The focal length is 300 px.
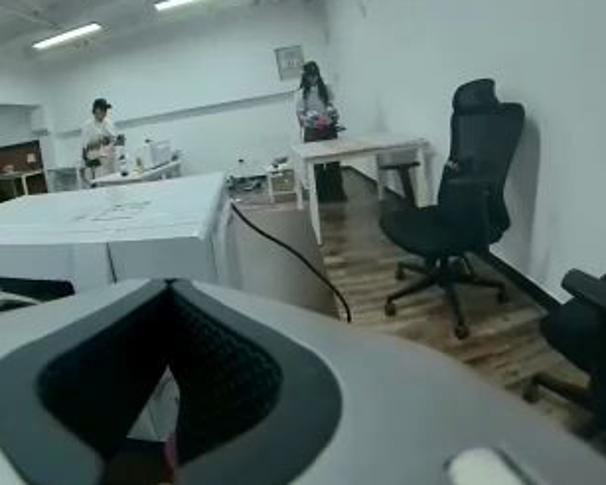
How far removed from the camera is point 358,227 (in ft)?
9.850

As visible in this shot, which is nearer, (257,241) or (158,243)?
(158,243)

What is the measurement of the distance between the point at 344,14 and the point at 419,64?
186.9 cm

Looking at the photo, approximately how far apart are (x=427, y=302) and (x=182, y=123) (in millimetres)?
4541

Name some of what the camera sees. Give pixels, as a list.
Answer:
- microwave [117, 217]

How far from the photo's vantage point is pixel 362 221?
3.110 metres

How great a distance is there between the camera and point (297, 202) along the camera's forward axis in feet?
12.626

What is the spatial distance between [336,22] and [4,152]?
678.0cm

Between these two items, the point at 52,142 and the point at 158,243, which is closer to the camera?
the point at 158,243

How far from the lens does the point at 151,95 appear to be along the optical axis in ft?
14.106

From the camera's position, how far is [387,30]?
253.1 cm

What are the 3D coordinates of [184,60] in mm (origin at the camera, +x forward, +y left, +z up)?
(4138, 1835, 3059)

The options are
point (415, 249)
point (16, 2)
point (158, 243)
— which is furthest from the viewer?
point (16, 2)

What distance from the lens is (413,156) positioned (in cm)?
263.3

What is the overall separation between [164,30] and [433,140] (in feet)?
14.823

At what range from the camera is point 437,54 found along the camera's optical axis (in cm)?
199.6

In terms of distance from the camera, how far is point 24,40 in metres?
2.723

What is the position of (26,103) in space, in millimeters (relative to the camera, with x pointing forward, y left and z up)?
(3453, 4971, 2320)
